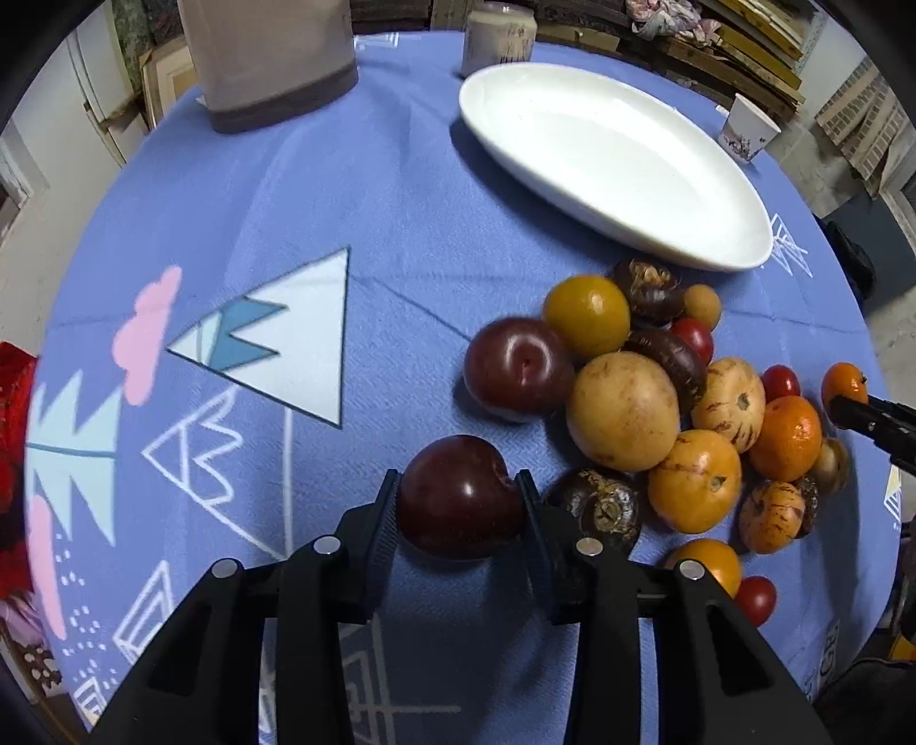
What distance separates the dark brown fruit at pixel <459, 502> from the camera (centimeters)?
Estimated at 9.4 centimeters.

If I'm looking through this camera, how far away is the small red tomato at pixel <694, 334> (centimeters)?
It's roughly 14.0 centimeters from the lens.

Give your best guess for how wide the dark brown fruit at pixel <459, 502> is. Report lengths in centimeters.
Looks like 3.7 centimeters.

Need depth of the white plate at pixel <618, 159> from the camera. Report lengths in centimeters.
20.7 centimeters.

